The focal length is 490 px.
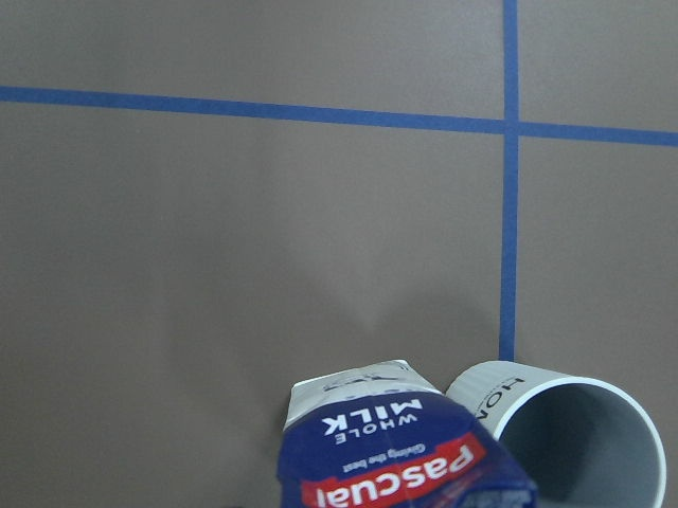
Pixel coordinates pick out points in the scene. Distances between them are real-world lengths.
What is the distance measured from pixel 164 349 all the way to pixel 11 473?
0.12 m

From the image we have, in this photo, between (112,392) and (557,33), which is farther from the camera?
(557,33)

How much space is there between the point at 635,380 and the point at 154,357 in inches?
12.21

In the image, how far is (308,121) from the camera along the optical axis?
32.5 cm

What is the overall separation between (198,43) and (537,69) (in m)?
0.23

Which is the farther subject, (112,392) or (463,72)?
(463,72)

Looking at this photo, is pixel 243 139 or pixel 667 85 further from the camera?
pixel 667 85

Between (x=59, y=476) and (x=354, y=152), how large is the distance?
0.27m

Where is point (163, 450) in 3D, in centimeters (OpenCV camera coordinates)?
(-10.7, 11.8, 30.1)

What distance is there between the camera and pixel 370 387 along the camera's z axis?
20.9cm

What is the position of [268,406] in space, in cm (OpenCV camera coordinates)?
(-4.4, 9.4, 30.7)

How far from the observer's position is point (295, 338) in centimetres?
31.2

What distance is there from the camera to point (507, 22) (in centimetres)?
34.0

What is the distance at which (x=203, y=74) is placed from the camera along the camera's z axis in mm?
324

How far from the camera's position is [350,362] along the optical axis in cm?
31.3

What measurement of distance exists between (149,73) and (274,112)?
8.5cm

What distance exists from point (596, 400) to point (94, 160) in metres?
0.32

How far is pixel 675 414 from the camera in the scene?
32.2 centimetres

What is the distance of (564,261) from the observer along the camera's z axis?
1.072 ft

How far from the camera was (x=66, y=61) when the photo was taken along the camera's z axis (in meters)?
0.32

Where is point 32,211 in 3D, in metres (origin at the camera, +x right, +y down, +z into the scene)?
(-0.193, -0.029, 0.309)
